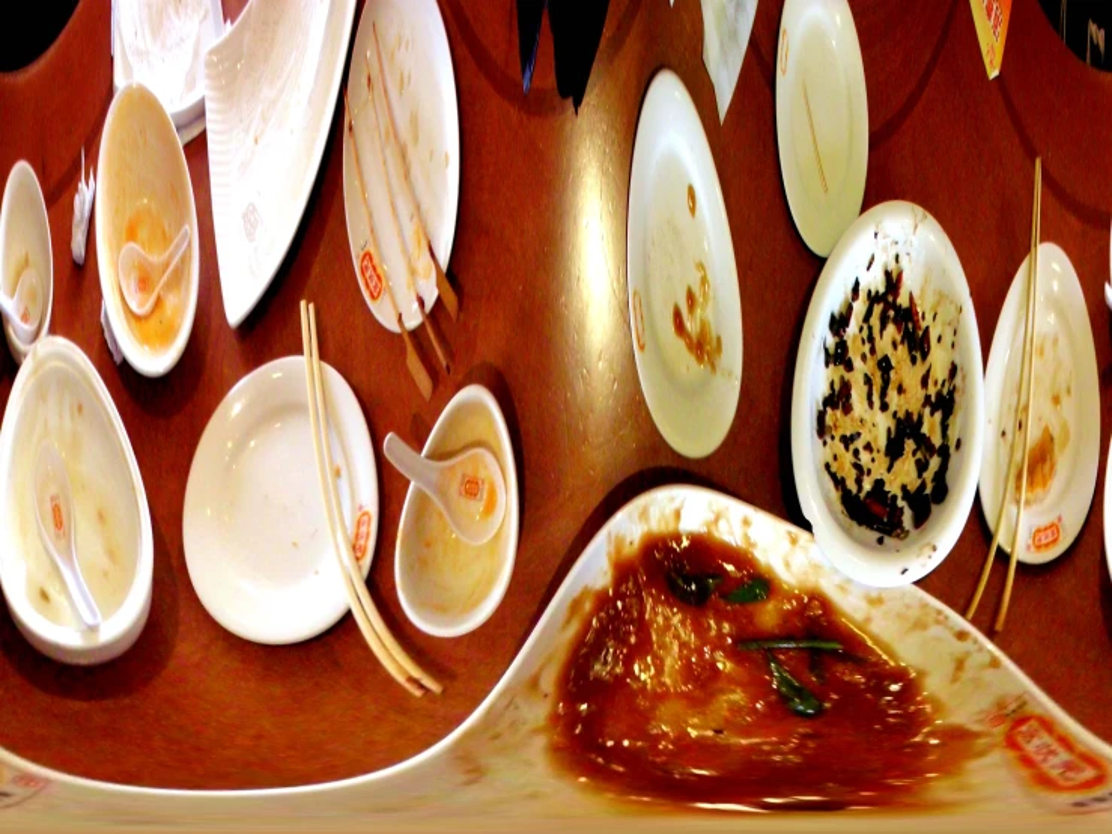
In this picture, how far from the camera is the white bowl @ x=813, y=380, in meters?
Answer:
0.696 m
how big is the round white plate @ x=674, y=271 lengthwise
In meters, please.
Answer:
0.179 m
The white platter with sauce @ x=1049, y=410, length end to end, in meters?
Answer:
0.143 m
What would a ruler say the small white bowl @ x=170, y=208 is, lengthwise, in meters?
Answer:
0.122 m
